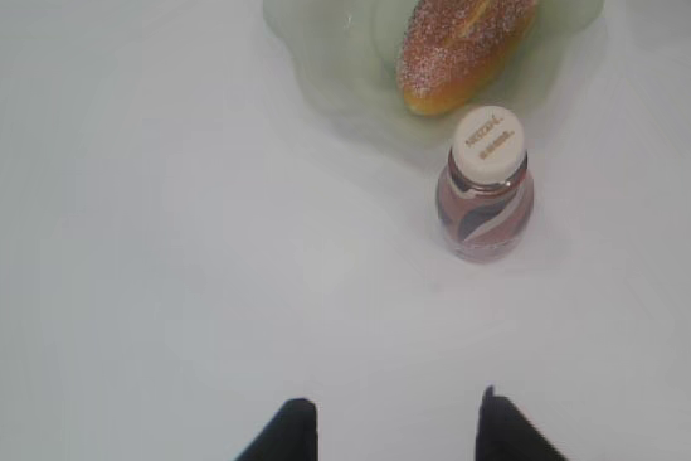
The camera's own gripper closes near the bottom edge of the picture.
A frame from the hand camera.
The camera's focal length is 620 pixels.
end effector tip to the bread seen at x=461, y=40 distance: 321 mm.
